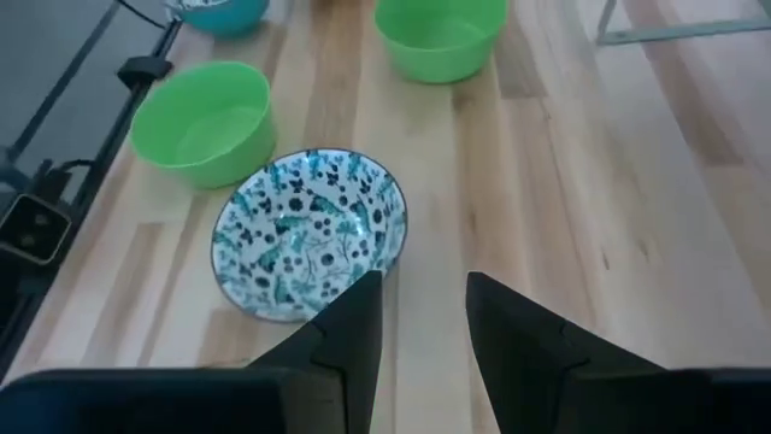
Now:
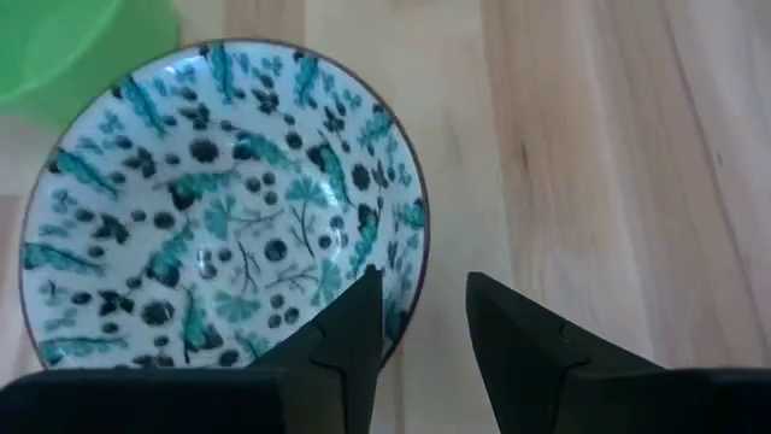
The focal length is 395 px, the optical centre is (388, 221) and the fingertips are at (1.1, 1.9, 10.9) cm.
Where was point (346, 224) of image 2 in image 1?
[368, 244]
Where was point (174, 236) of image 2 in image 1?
[273, 248]
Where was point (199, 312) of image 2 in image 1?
[282, 288]
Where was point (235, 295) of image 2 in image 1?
[302, 282]
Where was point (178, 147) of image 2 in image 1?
[284, 201]
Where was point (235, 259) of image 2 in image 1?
[304, 263]
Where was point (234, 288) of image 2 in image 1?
[302, 278]
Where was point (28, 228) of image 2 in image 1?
[218, 225]
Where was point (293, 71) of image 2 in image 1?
[348, 162]
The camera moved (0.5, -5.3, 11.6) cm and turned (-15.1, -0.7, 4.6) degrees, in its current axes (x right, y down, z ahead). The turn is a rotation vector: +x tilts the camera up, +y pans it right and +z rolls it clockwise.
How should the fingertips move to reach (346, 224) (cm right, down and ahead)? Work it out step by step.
Same point in image 1: (368, 244)
Lens distortion: small
With the camera's turn undone = (368, 244) rotated by (15.1, 0.7, -4.6) degrees = (370, 140)
Shift in y = 140 - 224 = -84 px
Pixels from centre = 140 - 221 = -81 px
Depth = (focal length * move down - pixels from centre * move ahead) / shift = (395 * (-5.3) - (-81) * 11.6) / (-84) = (-2093.5 - (-939.6)) / (-84) = -1153.9 / (-84) = 13.7 cm
Right of the camera = (x - centre x) * depth / focal length = (346 - 388) * 13.7 / 395 = -1.5 cm
Down from the camera = (y - centre y) * depth / focal length = (224 - 221) * 13.7 / 395 = 0.1 cm
From the fingertips = (right, down, depth) - fingertips = (-1.5, 0.1, 13.7) - (1.1, 1.9, 10.9) = (-2.6, -1.8, 2.8) cm
Is that point where the fingertips would close? no
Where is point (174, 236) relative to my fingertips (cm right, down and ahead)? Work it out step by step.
Same point in image 1: (273, 248)
Lens distortion: small
With the camera's turn undone = (273, 248) rotated by (15.1, 0.7, -4.6) degrees = (275, 152)
Shift in x = 275 - 174 = 101 px
Pixels from centre = 275 - 388 = -113 px
Depth = (focal length * move right - pixels from centre * move ahead) / shift = (395 * 0.5 - (-113) * 11.6) / 101 = (197.5 - (-1310.8)) / 101 = 1508.3 / 101 = 14.9 cm
Right of the camera = (x - centre x) * depth / focal length = (174 - 388) * 14.9 / 395 = -8.1 cm
Down from the camera = (y - centre y) * depth / focal length = (236 - 221) * 14.9 / 395 = 0.6 cm
From the fingertips = (right, down, depth) - fingertips = (-8.1, 0.6, 14.9) - (1.1, 1.9, 10.9) = (-9.2, -1.3, 4.0) cm
Is that point where the fingertips would close? no
